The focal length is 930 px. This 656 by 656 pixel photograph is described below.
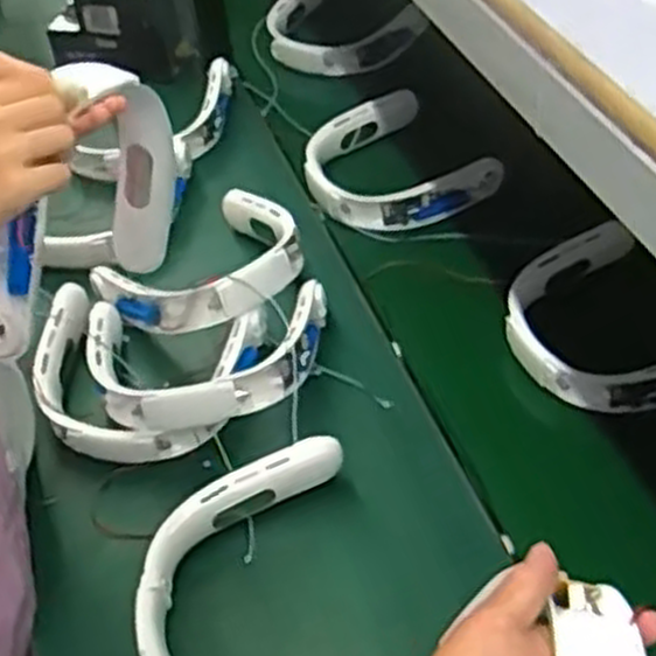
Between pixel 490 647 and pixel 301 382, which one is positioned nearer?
pixel 490 647

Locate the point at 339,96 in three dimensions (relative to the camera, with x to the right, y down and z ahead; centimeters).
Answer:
(1.6, -33.7, 135.9)

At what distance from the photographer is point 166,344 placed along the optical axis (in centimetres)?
98.1

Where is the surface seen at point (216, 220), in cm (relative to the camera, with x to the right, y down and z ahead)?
(-13.7, -13.3, 114.9)

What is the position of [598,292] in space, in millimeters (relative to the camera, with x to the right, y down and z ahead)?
(284, -37, 979)

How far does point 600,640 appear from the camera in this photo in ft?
1.35

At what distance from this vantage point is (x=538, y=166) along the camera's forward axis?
1.11 meters

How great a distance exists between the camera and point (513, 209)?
3.594 ft

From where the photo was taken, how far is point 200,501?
31.55 inches

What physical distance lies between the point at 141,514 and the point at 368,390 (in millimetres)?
250

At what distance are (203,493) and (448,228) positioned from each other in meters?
0.47

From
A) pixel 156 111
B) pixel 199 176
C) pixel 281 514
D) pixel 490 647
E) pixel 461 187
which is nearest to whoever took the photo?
pixel 490 647

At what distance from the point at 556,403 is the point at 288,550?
298 mm

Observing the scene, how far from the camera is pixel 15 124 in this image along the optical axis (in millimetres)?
568

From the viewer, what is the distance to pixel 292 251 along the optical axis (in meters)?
0.98

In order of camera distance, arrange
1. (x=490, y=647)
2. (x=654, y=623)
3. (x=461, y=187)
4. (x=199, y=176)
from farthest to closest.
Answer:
(x=199, y=176)
(x=461, y=187)
(x=654, y=623)
(x=490, y=647)

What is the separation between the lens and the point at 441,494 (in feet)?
2.73

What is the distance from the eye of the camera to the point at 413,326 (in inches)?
39.62

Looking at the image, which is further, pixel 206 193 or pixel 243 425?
pixel 206 193

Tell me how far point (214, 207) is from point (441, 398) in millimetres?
405

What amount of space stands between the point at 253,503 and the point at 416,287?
334mm

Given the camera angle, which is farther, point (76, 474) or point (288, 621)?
point (76, 474)

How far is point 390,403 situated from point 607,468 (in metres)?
0.21
